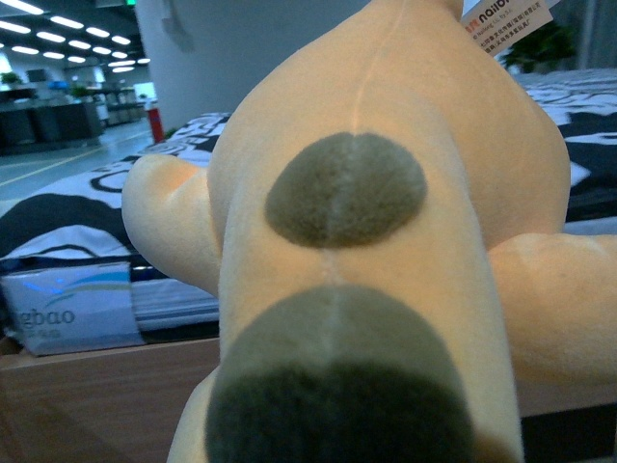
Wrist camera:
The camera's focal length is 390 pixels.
Operator: What is the depth separation between point (x=369, y=416) and point (x=547, y=242), the farther of the two, in mm? Leave out the unit.
Robot: 42
Operator: How far away from the viewer does point (x=366, y=235) sit, in mm? Leave out the unit.
Robot: 74
Operator: What is the depth value of point (x=321, y=280), in mm? Leave out the unit.
Robot: 74
Operator: Give me the range from the camera to point (x=313, y=297). Report lengths in mm. Leave out the unit.
Robot: 72
Operator: Point (x=527, y=325) or point (x=455, y=367): which one is nearer the camera?
Robot: point (x=455, y=367)
